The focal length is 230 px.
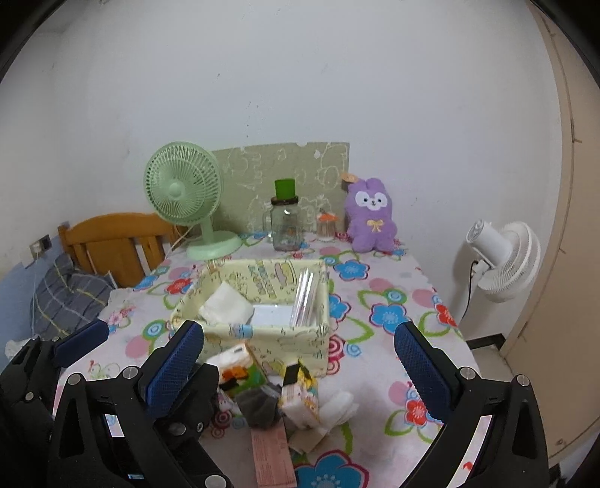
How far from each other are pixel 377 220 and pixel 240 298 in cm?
40.3

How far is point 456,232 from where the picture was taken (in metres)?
0.70

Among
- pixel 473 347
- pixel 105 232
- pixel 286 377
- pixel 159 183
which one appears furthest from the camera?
pixel 473 347

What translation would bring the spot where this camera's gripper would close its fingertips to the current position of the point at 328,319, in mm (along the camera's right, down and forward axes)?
(33, 32, 121)

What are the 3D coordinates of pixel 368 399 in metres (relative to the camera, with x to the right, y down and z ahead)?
(0.088, 0.180, 0.243)

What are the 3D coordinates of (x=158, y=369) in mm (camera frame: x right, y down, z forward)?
(-52, 42, 67)

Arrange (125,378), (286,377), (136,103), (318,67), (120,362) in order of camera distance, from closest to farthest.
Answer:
1. (125,378)
2. (286,377)
3. (120,362)
4. (318,67)
5. (136,103)

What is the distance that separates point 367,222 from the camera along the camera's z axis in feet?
1.91

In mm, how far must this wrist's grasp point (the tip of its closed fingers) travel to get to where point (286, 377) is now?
144

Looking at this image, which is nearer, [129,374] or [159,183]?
[129,374]

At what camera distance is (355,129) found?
0.59m

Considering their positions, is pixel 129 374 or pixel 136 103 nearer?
pixel 129 374

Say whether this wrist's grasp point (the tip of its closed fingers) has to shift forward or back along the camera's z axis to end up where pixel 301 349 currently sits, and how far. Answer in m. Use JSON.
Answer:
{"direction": "forward", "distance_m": 0.123}

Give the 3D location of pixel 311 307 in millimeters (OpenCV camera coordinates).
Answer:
(20, 71, 325)

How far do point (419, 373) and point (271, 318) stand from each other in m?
0.32

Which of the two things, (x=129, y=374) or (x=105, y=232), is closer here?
(x=129, y=374)

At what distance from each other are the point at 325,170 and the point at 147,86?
72.4 cm

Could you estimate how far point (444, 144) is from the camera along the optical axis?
22.53 inches

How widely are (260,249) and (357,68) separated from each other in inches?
24.56

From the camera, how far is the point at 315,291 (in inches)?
13.30

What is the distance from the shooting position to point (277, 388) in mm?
236

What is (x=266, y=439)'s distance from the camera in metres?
0.20

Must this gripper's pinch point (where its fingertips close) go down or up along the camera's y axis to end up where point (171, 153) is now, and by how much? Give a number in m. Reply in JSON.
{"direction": "up", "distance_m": 0.277}

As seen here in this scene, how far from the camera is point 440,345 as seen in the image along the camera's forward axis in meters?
0.30

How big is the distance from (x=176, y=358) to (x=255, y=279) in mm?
307

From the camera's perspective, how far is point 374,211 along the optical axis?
58.2cm

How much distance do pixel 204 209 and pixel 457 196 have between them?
79.5 centimetres
